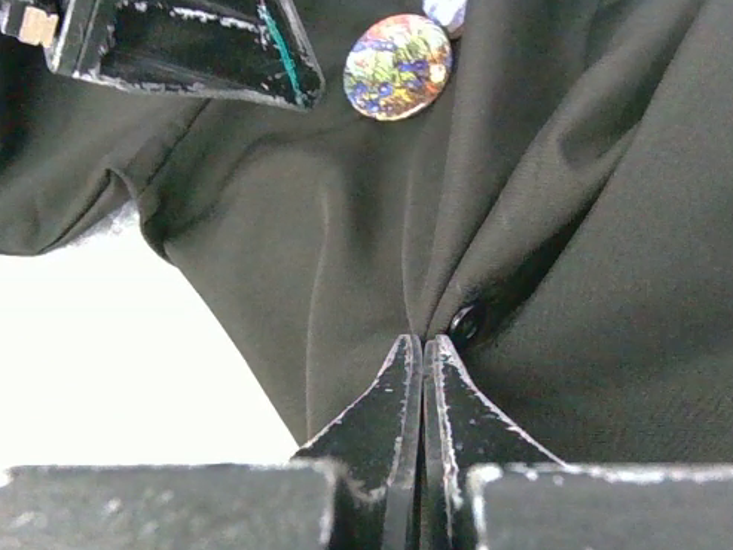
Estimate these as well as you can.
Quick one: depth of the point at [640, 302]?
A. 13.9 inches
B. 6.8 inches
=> B.
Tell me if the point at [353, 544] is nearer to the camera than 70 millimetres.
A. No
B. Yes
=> B.
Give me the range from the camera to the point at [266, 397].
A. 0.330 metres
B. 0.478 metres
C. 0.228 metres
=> C.
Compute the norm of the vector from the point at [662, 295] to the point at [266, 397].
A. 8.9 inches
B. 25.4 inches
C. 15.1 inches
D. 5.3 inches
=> D.
